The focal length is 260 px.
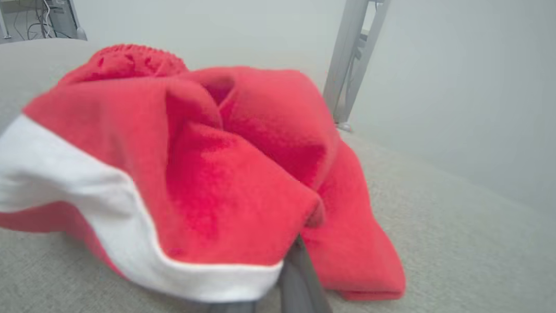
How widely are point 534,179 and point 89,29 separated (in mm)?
1289

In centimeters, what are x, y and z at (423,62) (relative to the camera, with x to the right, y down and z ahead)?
(24.7, -15.9, 46.8)

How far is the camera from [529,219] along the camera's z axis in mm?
213

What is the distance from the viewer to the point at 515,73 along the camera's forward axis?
40.7 centimetres

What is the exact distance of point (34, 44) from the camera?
395 mm

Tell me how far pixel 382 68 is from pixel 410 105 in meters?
0.087

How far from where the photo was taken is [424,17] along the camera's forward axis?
44.2 centimetres

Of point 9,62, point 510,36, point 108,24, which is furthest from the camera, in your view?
point 108,24

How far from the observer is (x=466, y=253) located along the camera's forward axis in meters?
0.165

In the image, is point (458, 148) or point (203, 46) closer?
point (458, 148)

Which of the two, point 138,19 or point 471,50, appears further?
point 138,19

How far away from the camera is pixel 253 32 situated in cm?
60.1

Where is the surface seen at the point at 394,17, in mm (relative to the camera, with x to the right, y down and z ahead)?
(194, -231, 465)

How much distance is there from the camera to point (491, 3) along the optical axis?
392 millimetres

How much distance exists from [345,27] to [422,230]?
43.8cm

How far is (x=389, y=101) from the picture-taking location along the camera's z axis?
524 millimetres

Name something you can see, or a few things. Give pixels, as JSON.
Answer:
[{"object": "garment", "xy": [214, 178]}]

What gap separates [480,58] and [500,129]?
124 mm
